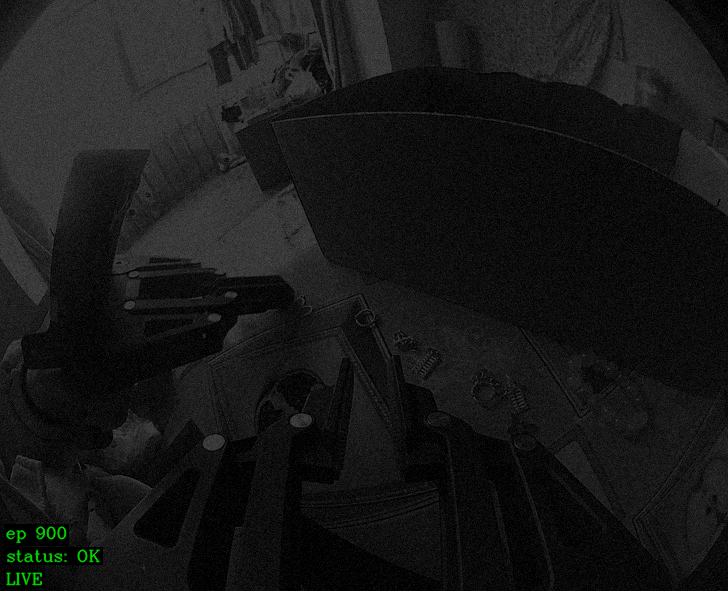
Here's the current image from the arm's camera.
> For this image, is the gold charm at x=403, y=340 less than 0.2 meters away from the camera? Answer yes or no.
yes
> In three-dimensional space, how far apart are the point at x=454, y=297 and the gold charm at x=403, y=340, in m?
0.038 meters
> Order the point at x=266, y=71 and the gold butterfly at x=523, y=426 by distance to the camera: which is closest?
the gold butterfly at x=523, y=426
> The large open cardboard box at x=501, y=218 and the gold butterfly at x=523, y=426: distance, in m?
0.096 meters
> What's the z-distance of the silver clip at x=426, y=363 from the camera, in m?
0.144 meters
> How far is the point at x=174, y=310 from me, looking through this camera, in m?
0.121 meters
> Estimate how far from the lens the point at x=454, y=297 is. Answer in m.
0.157 meters
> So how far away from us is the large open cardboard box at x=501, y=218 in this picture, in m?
0.094 meters
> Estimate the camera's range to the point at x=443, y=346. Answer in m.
0.148 meters
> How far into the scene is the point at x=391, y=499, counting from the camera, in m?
0.104 meters
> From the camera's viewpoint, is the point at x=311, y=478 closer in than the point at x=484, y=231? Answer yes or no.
yes
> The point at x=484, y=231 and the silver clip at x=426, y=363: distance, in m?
0.075 meters
